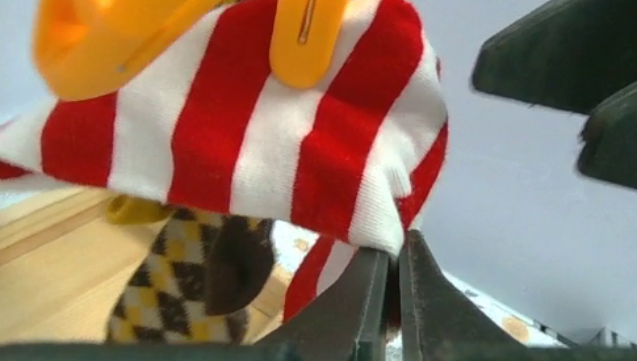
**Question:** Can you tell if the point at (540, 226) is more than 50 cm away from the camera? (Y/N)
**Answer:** Y

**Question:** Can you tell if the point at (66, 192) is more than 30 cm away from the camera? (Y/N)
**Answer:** Y

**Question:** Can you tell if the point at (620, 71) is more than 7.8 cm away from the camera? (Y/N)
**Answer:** Y

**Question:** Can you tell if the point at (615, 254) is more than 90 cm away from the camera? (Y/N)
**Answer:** N

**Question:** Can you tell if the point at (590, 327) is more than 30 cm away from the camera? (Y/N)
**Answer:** Y

